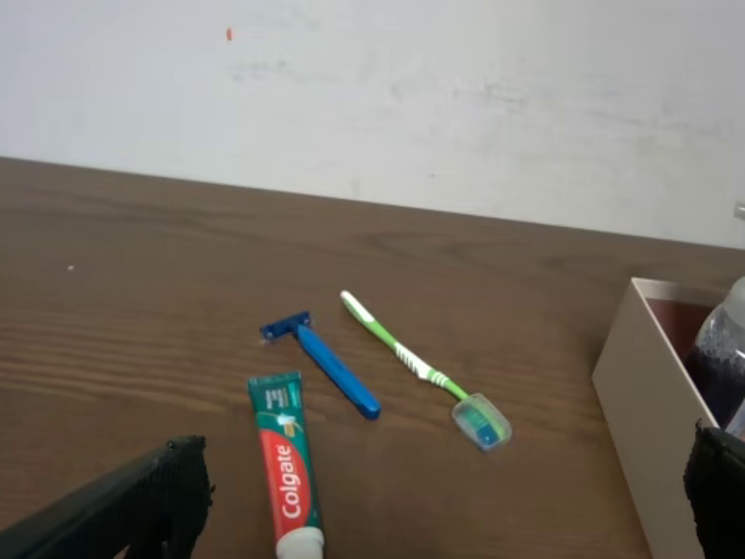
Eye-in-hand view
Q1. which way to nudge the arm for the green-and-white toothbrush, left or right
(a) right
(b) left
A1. a

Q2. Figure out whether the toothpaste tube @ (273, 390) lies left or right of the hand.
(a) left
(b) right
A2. a

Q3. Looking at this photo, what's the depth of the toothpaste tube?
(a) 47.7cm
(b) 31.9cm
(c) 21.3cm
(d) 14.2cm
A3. b

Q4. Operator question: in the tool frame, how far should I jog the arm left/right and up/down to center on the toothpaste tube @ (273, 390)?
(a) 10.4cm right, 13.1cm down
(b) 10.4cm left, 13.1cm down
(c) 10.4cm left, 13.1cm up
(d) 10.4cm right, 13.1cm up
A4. b

